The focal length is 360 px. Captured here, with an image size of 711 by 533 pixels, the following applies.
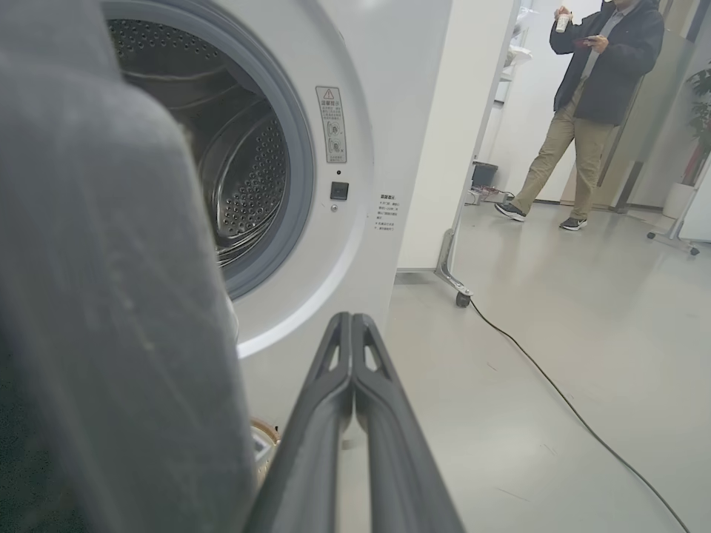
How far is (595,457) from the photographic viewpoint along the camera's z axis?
0.753 meters

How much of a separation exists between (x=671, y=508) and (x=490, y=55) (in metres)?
1.156

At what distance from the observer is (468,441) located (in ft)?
2.419

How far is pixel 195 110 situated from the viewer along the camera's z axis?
0.376m

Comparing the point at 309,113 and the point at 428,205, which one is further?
the point at 428,205

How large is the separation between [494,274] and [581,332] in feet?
1.609

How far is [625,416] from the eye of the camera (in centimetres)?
89.5

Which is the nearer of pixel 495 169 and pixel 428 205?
pixel 428 205

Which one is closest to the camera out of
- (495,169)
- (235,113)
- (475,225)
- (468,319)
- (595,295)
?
(235,113)

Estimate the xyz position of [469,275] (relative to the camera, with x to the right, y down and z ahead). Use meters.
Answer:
(0.525, 0.044, 1.676)

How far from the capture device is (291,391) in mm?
512

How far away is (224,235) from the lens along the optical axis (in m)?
0.453

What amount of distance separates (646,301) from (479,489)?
64.75 inches

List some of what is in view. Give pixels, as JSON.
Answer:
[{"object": "person", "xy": [589, 89]}]

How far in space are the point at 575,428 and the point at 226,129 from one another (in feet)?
3.089

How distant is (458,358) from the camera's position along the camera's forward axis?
102.0cm

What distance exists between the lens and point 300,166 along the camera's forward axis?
412 mm

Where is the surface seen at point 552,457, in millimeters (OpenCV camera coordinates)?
(409, 397, 734)
